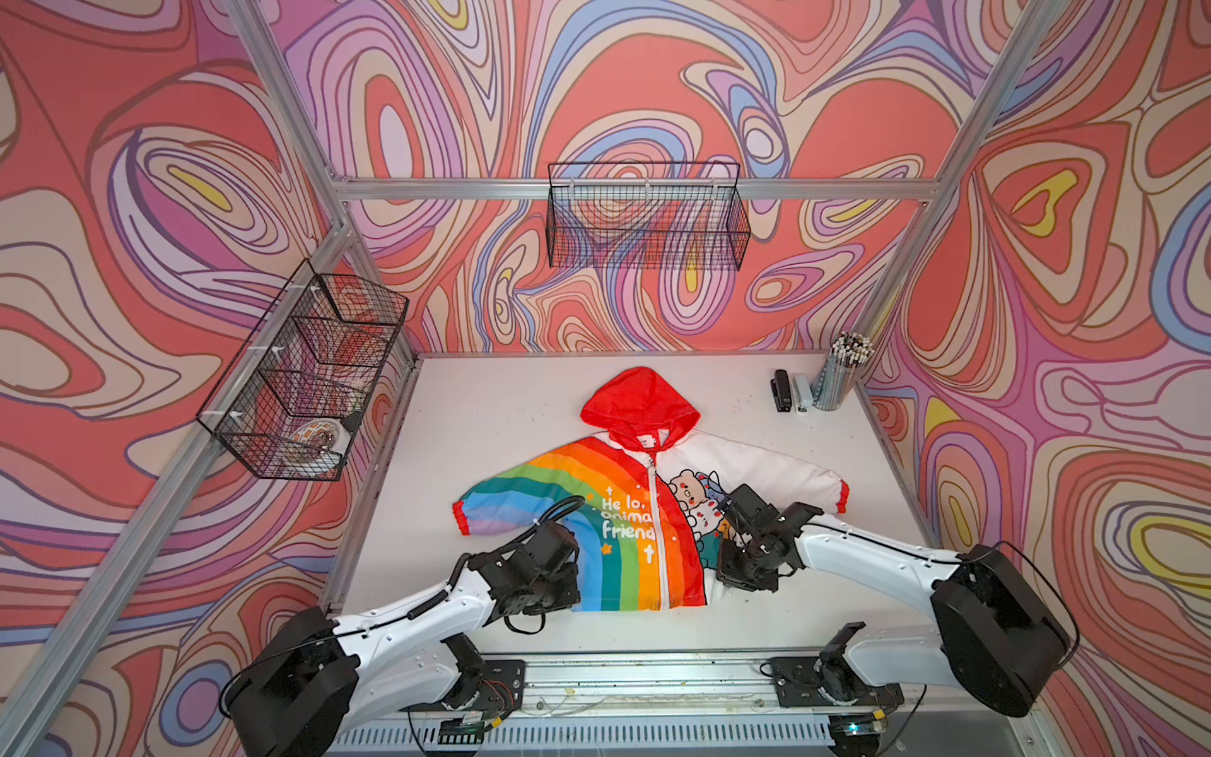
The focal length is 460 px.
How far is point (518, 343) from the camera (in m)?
1.235
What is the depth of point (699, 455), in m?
1.024
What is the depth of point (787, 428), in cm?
108.6
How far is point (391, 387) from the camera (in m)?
1.188
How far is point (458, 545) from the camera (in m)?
0.913
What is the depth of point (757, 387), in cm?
115.2
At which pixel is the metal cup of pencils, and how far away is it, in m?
(831, 381), 1.047 m
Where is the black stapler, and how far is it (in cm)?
(780, 385), 111.4 cm
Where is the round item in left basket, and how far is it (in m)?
(320, 441), 0.720 m
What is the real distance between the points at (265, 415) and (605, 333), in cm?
75.5
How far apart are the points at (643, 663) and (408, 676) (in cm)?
39.2
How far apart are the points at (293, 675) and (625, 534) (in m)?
0.549
